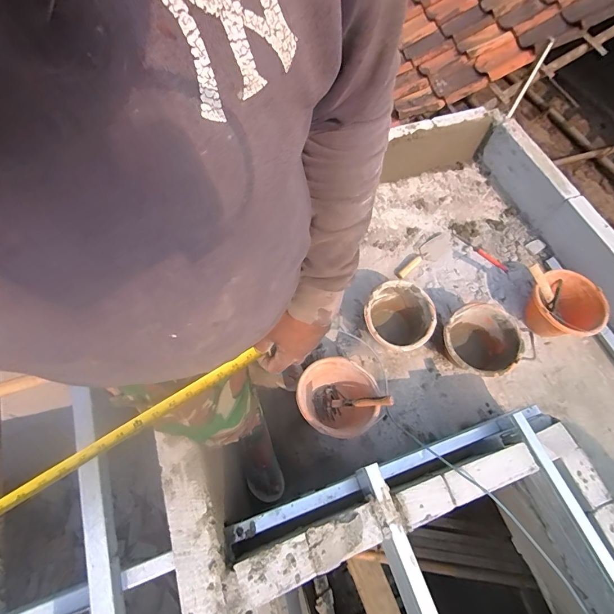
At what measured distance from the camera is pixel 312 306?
43.2 cm

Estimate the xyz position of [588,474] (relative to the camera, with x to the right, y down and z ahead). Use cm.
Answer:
(76.6, 45.5, 98.4)

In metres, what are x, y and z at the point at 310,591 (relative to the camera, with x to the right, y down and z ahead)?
(0.019, 1.780, 2.265)

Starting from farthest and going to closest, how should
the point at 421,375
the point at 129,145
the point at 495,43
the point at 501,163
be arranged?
the point at 495,43
the point at 501,163
the point at 421,375
the point at 129,145

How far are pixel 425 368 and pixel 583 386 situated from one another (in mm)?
610

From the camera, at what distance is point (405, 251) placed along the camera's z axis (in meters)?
1.60

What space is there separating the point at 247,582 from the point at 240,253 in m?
0.68

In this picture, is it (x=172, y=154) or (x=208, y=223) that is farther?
(x=208, y=223)

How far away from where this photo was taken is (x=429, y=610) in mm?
716

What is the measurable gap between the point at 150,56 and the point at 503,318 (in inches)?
54.25

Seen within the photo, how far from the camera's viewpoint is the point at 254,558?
26.64 inches

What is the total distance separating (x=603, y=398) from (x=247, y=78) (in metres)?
1.71

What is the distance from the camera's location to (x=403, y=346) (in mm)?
1223

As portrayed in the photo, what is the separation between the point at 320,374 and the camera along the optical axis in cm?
126.0

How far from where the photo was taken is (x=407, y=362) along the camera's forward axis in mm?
1383

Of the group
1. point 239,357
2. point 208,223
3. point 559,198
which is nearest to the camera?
point 208,223

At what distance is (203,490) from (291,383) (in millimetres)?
612

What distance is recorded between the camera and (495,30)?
2.17 metres

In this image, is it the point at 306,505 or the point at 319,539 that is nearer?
the point at 319,539

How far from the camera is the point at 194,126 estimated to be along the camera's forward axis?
0.513 feet

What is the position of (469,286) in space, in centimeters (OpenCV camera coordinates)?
(68.4, -8.6, 152.0)

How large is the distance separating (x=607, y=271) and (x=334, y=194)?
60.72 inches

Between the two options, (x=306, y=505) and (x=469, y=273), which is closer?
(x=306, y=505)
